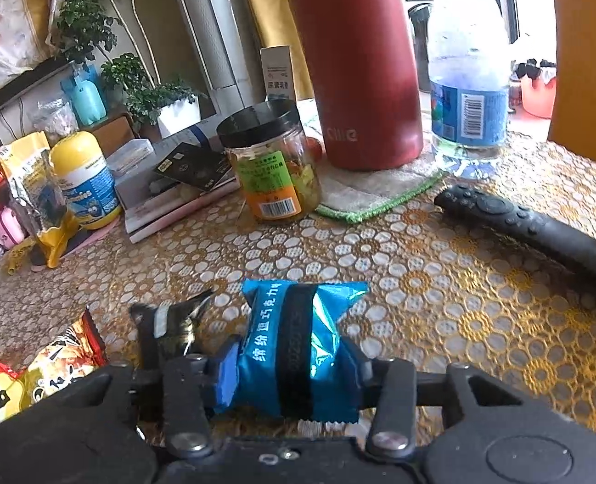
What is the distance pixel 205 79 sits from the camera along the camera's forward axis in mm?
1386

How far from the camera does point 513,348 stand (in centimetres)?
14.1

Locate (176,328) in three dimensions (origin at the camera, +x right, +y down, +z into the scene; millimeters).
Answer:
(-59, 42, 156)

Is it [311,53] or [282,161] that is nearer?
[282,161]

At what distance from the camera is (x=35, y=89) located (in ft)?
3.923

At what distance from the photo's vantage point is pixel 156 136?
4.413ft

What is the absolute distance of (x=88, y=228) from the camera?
343mm

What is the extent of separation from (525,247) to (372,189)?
0.426 ft

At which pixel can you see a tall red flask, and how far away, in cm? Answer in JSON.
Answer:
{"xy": [358, 56], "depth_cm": 24.3}

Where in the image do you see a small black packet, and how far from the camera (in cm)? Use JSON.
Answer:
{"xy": [169, 323], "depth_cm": 15.9}

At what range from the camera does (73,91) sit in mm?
1152

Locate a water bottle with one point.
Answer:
(469,74)

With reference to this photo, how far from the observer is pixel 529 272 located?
6.85 inches

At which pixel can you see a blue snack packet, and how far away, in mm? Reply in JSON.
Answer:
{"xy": [294, 331], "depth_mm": 123}

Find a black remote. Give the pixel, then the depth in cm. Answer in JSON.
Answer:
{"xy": [527, 226], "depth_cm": 18.0}

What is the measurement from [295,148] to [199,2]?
133.5 cm

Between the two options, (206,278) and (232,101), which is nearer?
(206,278)

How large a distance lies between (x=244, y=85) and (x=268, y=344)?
56.68 inches

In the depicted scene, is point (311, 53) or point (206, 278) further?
point (311, 53)

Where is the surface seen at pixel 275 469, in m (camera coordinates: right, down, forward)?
(-0.004, 0.038, 0.048)

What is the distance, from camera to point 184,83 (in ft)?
4.464

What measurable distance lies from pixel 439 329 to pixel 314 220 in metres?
0.133

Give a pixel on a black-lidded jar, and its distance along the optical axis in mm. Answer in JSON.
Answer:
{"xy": [269, 166], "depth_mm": 236}
